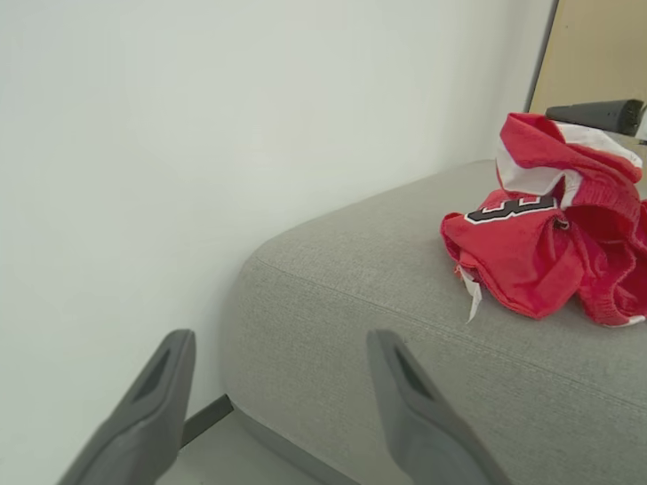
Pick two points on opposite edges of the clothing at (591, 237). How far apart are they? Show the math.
Physical size ≈ 15.2 cm
Edge pixels: (542, 316), (640, 161)
Size in pixels = sqrt((640 - 542)^2 + (316 - 161)^2) = 183 px
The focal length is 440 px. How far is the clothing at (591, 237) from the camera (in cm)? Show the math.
Depth = focal length * physical size / size in pixels = 440 * 15.2 / 183 = 36.5 cm
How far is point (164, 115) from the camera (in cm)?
43.9
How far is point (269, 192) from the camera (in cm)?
61.9
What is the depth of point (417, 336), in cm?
42.6
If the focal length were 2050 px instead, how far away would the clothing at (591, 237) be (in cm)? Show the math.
Depth = focal length * physical size / size in pixels = 2050 * 15.2 / 183 = 170.3 cm
